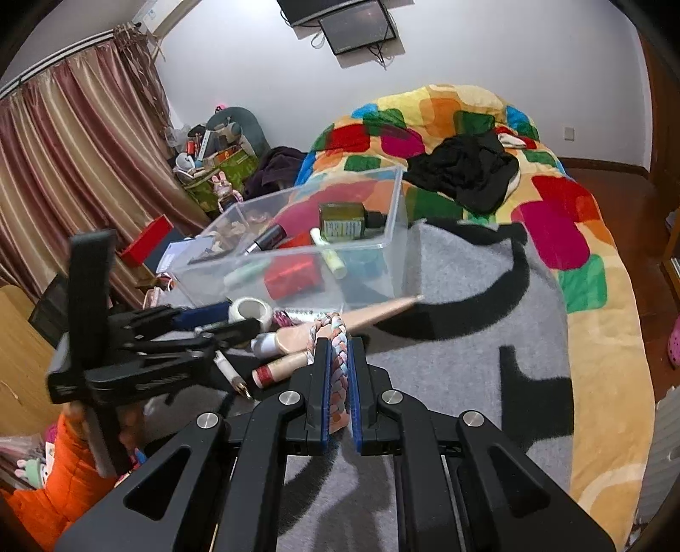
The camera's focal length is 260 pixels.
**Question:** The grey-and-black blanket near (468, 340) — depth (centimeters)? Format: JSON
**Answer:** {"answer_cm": 17.0}

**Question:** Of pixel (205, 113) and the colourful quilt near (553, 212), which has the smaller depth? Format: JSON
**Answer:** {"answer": "colourful quilt near (553, 212)"}

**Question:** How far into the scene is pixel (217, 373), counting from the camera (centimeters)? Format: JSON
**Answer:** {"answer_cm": 22.1}

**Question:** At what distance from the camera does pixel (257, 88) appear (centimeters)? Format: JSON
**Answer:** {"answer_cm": 144.9}

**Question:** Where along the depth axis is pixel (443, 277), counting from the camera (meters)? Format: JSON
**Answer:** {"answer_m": 0.223}

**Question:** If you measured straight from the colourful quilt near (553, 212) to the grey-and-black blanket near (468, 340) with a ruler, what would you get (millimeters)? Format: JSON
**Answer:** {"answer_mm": 407}

